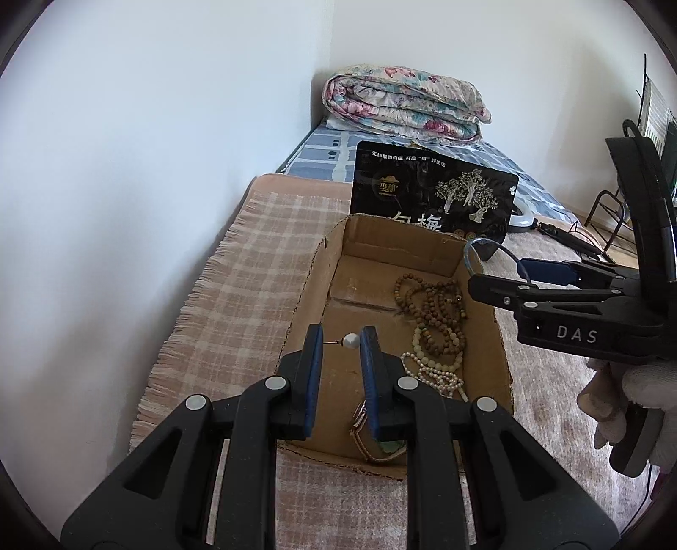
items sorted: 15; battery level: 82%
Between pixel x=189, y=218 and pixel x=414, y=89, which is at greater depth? Pixel x=414, y=89 sits farther back.
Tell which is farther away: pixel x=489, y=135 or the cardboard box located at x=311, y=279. Pixel x=489, y=135 is further.
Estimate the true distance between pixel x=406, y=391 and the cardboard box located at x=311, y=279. They're about 168mm apart.
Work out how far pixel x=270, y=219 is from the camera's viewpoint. I'd say 410mm.
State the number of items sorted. 15 items
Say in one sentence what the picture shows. A gripper holds a small pale bead-like item over an open cardboard box of beaded jewelry, while a gloved hand holds a second black device at the right.
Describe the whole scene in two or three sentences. An open cardboard box holding beaded strands and other small items sits on a pinkish checked cloth, with a dark gripper's jaws reaching over it and a small pale bead between the tips. Behind the box stand a black packet with a tree design and a folded floral quilt on a blue patterned surface, against white walls. On the right, a gloved hand holds another black device marked DAS.
